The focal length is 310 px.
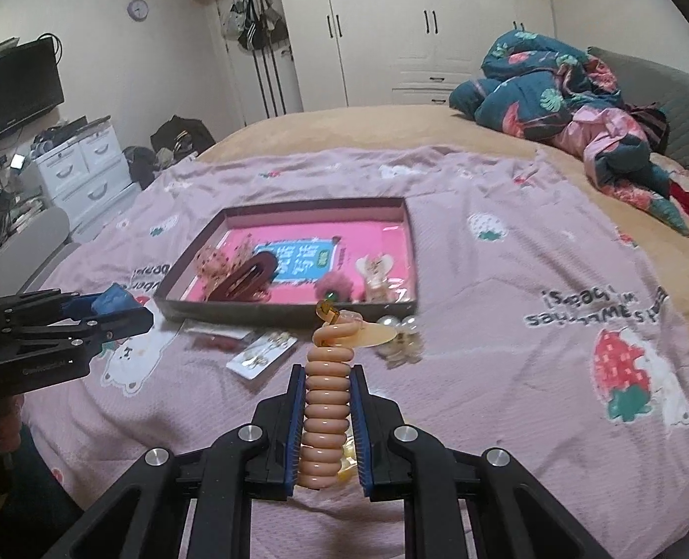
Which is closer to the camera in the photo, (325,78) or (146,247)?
(146,247)

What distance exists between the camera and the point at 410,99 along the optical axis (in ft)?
7.448

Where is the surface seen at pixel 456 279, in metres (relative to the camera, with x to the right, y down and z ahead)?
(0.127, -0.002, 0.331)

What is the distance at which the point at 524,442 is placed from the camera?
7.00 inches

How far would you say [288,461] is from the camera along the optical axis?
2.54 inches

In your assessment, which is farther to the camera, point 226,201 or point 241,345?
point 226,201

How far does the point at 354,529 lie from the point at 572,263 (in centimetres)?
38.2

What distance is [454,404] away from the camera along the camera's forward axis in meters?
0.219

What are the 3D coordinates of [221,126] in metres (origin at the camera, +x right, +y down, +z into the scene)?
(-1.294, -1.678, 2.813)

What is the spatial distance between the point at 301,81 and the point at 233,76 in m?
1.074

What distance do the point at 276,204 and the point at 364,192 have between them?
156 millimetres

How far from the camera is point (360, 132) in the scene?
3.265ft

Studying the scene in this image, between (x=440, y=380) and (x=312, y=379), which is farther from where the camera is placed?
(x=440, y=380)

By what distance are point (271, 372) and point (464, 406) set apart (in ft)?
0.565

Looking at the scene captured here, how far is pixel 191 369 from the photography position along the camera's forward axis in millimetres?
272

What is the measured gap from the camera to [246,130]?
1354 mm

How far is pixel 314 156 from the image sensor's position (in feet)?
2.266
